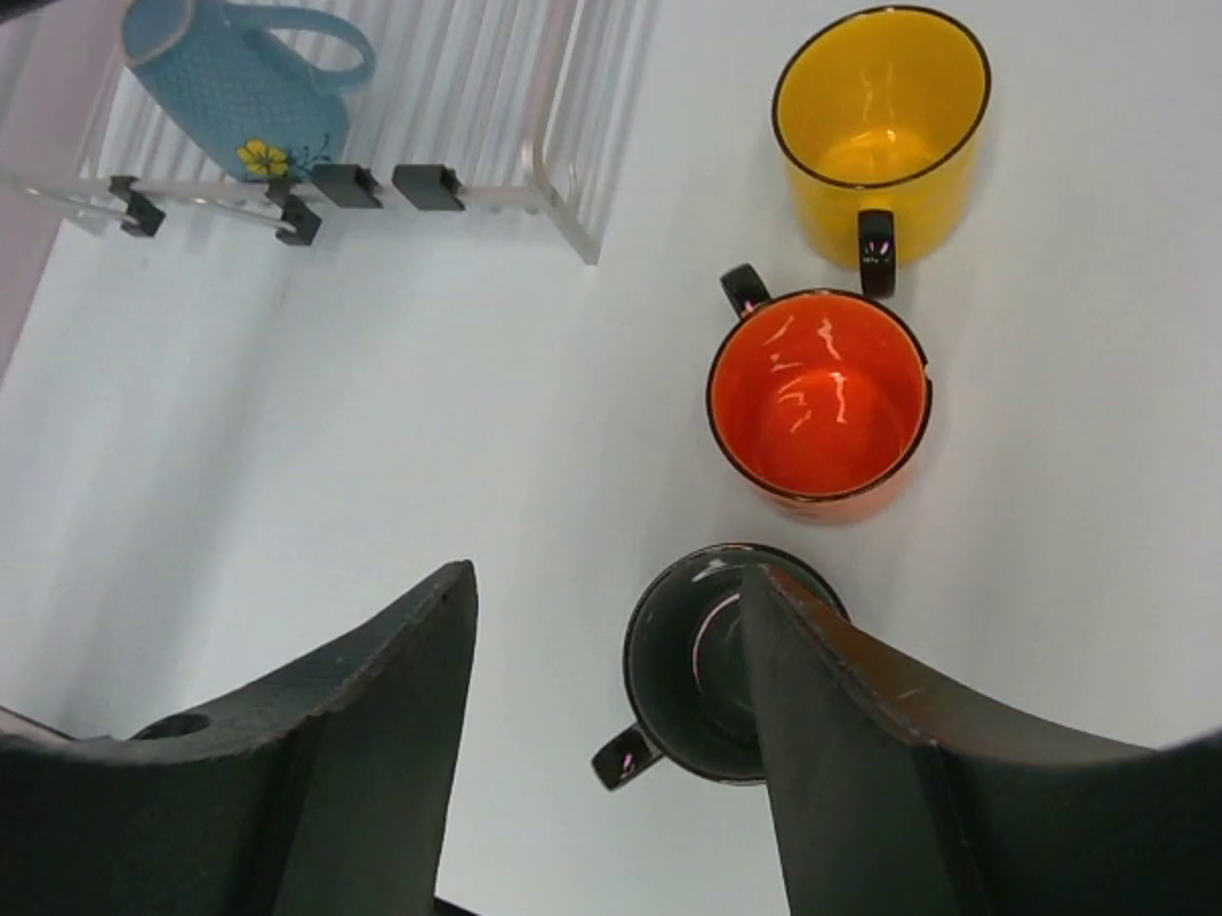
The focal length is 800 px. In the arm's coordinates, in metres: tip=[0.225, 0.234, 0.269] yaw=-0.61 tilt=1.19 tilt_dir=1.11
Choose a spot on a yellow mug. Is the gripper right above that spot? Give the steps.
Yellow mug: at (880, 100)
Going straight down, the gripper lands at: (795, 659)
Error right in the picture ≈ 0.064 m
Error up in the picture ≈ 0.254 m
Picture right, in the arm's axes = (cos(yaw), sin(yaw)) = (cos(-0.61), sin(-0.61)) = (0.820, -0.573)
Picture up, in the arm's axes = (-sin(yaw), cos(yaw)) = (0.573, 0.820)
Move = error right · picture right + error up · picture up = 0.064 · (0.820, -0.573) + 0.254 · (0.573, 0.820) = (0.198, 0.172) m
Target = tip + move = (0.225, 0.234) + (0.198, 0.172) = (0.423, 0.406) m
Distance to move = √(0.198² + 0.172²) = 0.262 m
Lined up (within 0.02 m)? 0.262 ≥ 0.02, so no
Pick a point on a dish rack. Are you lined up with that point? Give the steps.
Dish rack: at (493, 106)
Going straight down, the gripper lands at: (795, 659)
Error right in the picture ≈ -0.164 m
Error up in the picture ≈ 0.346 m
Picture right, in the arm's axes = (cos(yaw), sin(yaw)) = (cos(-0.61), sin(-0.61)) = (0.820, -0.573)
Picture up, in the arm's axes = (-sin(yaw), cos(yaw)) = (0.573, 0.820)
Move = error right · picture right + error up · picture up = -0.164 · (0.820, -0.573) + 0.346 · (0.573, 0.820) = (0.064, 0.378) m
Target = tip + move = (0.225, 0.234) + (0.064, 0.378) = (0.289, 0.612) m
Distance to move = √(0.064² + 0.378²) = 0.383 m
Lined up (within 0.02 m)? 0.383 ≥ 0.02, so no
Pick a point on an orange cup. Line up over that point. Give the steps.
Orange cup: at (817, 379)
Going straight down, the gripper lands at: (795, 659)
Error right in the picture ≈ 0.022 m
Error up in the picture ≈ 0.130 m
Picture right, in the arm's axes = (cos(yaw), sin(yaw)) = (cos(-0.61), sin(-0.61)) = (0.820, -0.573)
Picture up, in the arm's axes = (-sin(yaw), cos(yaw)) = (0.573, 0.820)
Move = error right · picture right + error up · picture up = 0.022 · (0.820, -0.573) + 0.130 · (0.573, 0.820) = (0.093, 0.094) m
Target = tip + move = (0.225, 0.234) + (0.093, 0.094) = (0.318, 0.328) m
Distance to move = √(0.093² + 0.094²) = 0.132 m
Lined up already (within 0.02 m)? 0.132 ≥ 0.02, so no
